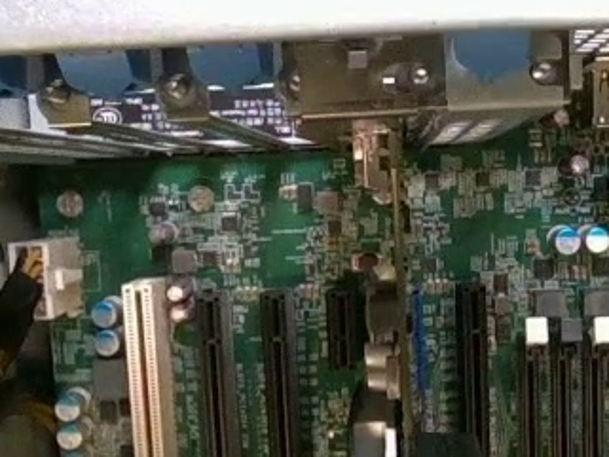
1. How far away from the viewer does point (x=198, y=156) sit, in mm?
The depth is 242mm.
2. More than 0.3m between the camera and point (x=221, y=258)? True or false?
false
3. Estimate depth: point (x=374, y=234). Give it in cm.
23.7cm, roughly.
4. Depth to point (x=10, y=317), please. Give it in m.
Its depth is about 0.192m.
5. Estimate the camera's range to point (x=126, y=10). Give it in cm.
About 8.6cm from the camera.
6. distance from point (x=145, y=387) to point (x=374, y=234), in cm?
I get 8.6cm.
